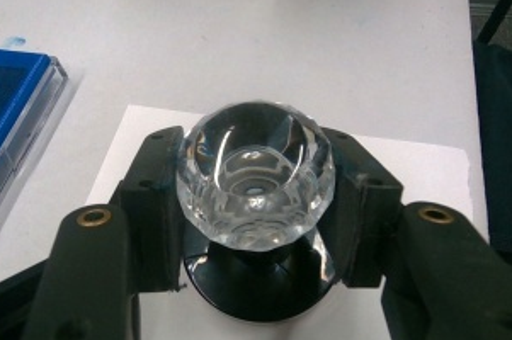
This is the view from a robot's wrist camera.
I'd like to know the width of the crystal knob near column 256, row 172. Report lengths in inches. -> Approx. 1.5 in
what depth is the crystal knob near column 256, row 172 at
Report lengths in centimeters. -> Approx. 8.7 cm
